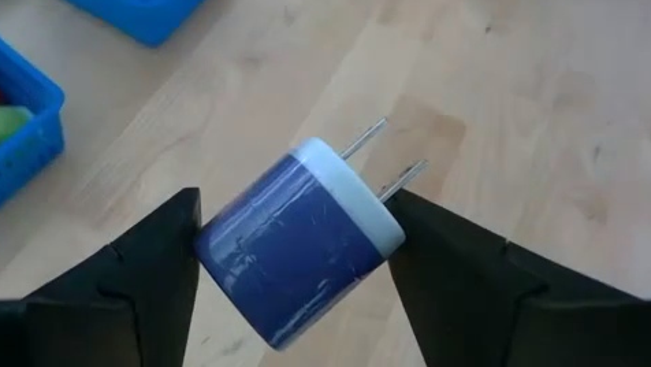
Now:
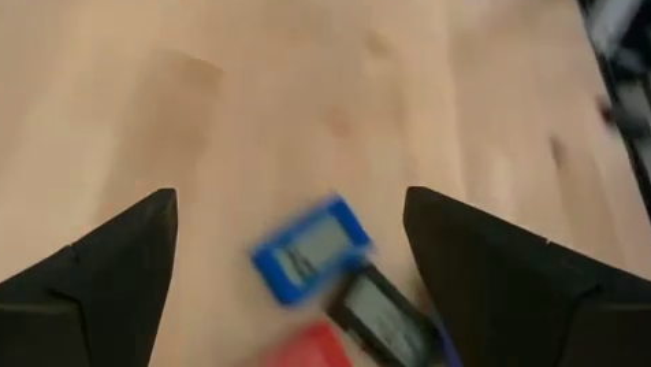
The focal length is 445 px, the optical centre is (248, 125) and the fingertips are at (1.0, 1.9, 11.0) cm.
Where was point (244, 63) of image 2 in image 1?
[492, 126]
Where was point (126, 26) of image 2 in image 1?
[382, 73]
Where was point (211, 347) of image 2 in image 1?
out of view
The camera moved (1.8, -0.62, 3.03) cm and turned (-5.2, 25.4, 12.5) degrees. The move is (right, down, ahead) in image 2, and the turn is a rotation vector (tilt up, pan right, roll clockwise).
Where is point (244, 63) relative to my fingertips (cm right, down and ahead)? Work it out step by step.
In image 1: (492, 126)
Lens distortion: small, but the parallax is too slight for a reliable depth
Estimated depth ≈ 29.5 cm
Right of the camera = (x - centre x) × depth / focal length = (244 - 248) × 29.5 / 445 = -0.3 cm
Down from the camera = (y - centre y) × depth / focal length = (63 - 125) × 29.5 / 445 = -4.1 cm
From the fingertips = (right, down, depth) - fingertips = (-0.3, -4.1, 29.5) - (1.0, 1.9, 11.0) = (-1.3, -6.0, 18.5) cm
Between the fingers? no
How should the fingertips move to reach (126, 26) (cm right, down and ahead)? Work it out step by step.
In image 1: (382, 73)
Lens distortion: small
With the camera's turn undone = (382, 73) rotated by (5.2, -25.4, -12.5) degrees = (164, 27)
Parallax in x = 164 - 126 = 38 px
Pixels from centre = 164 - 248 = -84 px
Depth = (focal length × move right - pixels from centre × move ahead) / parallax = (445 × 1.8 - (-84) × 3.03) / 38 = (801 - (-254.52)) / 38 = 1055.52 / 38 = 27.8 cm
Right of the camera = (x - centre x) × depth / focal length = (126 - 248) × 27.8 / 445 = -7.6 cm
Down from the camera = (y - centre y) × depth / focal length = (26 - 125) × 27.8 / 445 = -6.2 cm
From the fingertips = (right, down, depth) - fingertips = (-7.6, -6.2, 27.8) - (1.0, 1.9, 11.0) = (-8.6, -8.1, 16.8) cm
Between the fingers? no
